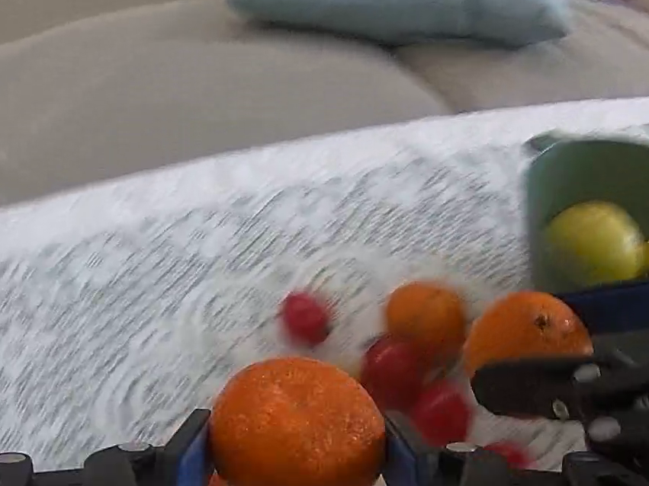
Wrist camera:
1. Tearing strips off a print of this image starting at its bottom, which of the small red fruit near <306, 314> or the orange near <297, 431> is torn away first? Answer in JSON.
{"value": "the orange"}
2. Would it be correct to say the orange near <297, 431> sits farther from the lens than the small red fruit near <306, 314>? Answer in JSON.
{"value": "no"}
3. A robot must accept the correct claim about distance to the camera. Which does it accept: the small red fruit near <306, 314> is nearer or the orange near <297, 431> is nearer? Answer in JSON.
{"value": "the orange is nearer"}
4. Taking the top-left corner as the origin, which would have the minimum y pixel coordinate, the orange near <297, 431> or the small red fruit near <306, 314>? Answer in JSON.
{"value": "the small red fruit"}
